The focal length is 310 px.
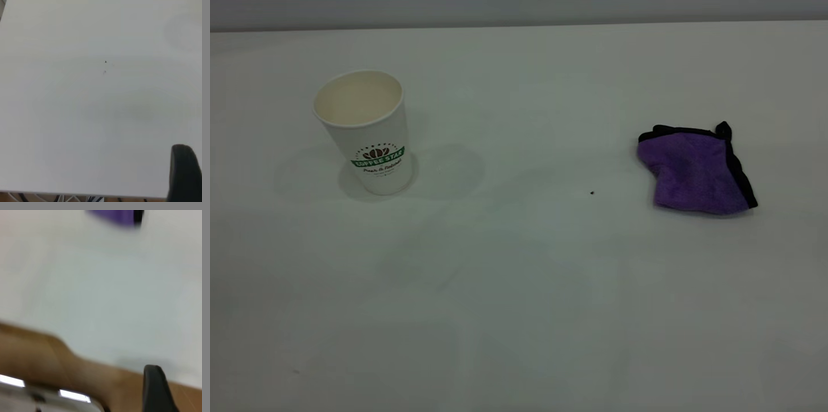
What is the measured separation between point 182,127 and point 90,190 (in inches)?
6.67

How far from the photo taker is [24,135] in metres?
0.503

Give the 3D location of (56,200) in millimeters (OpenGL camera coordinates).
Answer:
(-171, -384, -1224)

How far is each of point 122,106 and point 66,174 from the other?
0.136 meters

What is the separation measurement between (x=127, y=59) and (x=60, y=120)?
0.159 m

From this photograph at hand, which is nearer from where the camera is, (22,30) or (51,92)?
(51,92)

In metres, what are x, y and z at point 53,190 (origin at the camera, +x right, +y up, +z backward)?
(-0.068, -0.131, -0.461)

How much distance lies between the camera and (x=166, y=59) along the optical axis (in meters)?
0.535

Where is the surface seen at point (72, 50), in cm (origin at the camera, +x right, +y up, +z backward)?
(-5.1, 9.1, -56.4)

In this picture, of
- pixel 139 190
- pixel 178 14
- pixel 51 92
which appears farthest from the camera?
pixel 178 14

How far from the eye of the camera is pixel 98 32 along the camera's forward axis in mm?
577

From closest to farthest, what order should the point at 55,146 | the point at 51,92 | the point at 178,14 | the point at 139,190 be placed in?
the point at 139,190 → the point at 55,146 → the point at 51,92 → the point at 178,14

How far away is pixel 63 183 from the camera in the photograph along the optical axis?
463 millimetres

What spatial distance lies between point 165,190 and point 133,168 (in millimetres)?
55

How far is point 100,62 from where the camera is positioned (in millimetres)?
548

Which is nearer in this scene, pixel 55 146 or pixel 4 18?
pixel 55 146

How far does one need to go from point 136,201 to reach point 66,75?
75.9 centimetres

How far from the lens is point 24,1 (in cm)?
62.7

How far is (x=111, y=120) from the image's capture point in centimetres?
49.7

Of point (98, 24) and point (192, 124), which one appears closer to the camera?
point (192, 124)

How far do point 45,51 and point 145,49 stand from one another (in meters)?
0.181

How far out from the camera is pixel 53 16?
60.3 centimetres

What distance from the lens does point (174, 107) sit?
0.494m
